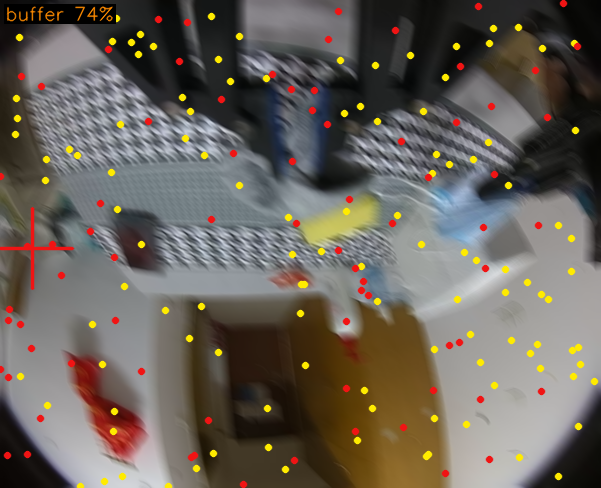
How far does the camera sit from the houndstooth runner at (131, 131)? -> Approx. 0.172 meters.
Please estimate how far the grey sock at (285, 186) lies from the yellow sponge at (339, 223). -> Approx. 0.215 meters.
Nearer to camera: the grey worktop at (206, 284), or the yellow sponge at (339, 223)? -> The yellow sponge.
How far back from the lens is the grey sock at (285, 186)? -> Approx. 0.115 meters.
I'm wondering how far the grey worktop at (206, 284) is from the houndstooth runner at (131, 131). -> Approx. 0.368 meters.
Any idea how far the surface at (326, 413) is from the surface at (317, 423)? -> Approx. 0.443 meters.
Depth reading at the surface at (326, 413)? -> Approx. 1.735 meters.
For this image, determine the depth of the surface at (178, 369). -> Approx. 1.333 meters.
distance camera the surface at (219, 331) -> Approx. 3.248 meters.
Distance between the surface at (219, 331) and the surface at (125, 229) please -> Approx. 3.517 meters.
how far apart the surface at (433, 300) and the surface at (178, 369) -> Approx. 1.786 meters.
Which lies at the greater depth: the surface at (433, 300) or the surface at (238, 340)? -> The surface at (238, 340).
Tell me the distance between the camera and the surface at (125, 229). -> Approx. 0.267 meters.
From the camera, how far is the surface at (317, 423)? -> Approx. 1.946 meters.
